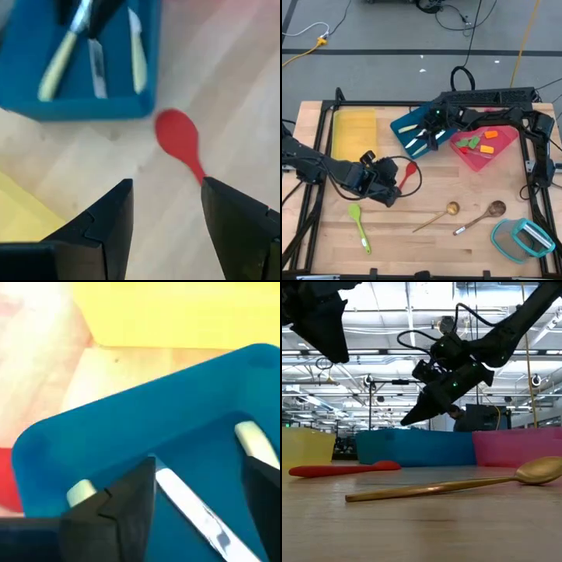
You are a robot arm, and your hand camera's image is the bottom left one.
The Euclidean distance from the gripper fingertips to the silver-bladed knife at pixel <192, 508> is 0.082 m.
